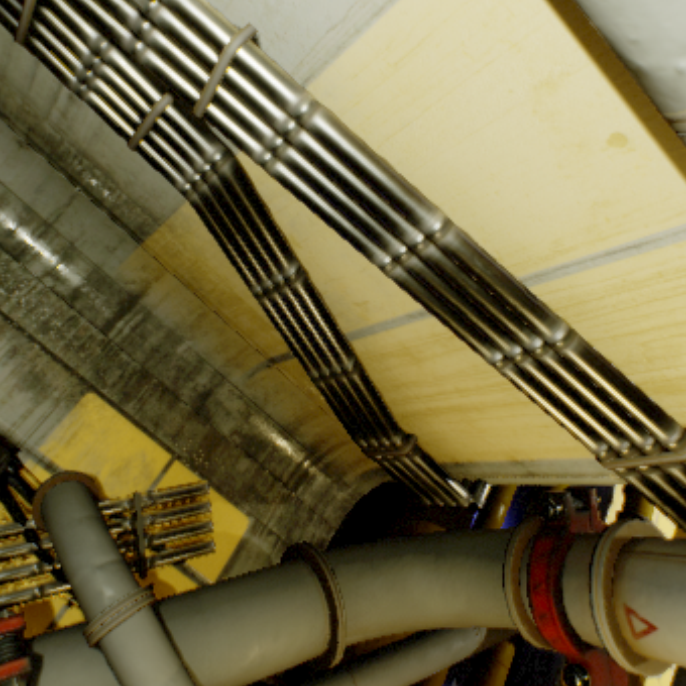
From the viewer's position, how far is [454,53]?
1775mm

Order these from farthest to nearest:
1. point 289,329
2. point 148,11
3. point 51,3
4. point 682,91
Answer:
point 289,329 > point 51,3 > point 148,11 > point 682,91

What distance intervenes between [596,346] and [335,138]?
1254 mm

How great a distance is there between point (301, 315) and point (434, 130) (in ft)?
4.43

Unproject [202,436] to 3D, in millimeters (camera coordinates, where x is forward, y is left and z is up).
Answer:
(4129, 883, -563)

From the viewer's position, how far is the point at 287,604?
3.50 m

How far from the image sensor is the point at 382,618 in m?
3.72

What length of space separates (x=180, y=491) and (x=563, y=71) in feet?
10.4

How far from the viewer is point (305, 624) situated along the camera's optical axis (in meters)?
3.52

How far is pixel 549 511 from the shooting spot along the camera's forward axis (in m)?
3.36

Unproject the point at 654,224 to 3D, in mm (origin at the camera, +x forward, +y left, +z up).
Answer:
(1919, -931, 362)

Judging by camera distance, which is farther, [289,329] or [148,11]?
[289,329]

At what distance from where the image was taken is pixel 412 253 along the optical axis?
236cm

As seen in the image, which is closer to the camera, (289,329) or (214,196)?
(214,196)

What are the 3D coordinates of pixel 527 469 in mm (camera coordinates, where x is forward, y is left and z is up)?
(3464, -954, -630)

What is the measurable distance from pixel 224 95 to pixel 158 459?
8.08ft

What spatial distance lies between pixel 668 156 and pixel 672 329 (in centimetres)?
71

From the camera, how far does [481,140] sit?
6.46 ft

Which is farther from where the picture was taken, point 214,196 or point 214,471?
point 214,471

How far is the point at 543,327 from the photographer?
90.5 inches

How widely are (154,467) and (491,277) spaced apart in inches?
100

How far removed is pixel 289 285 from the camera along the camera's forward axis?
9.79 feet

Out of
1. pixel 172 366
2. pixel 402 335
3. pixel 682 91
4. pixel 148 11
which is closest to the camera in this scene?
pixel 682 91
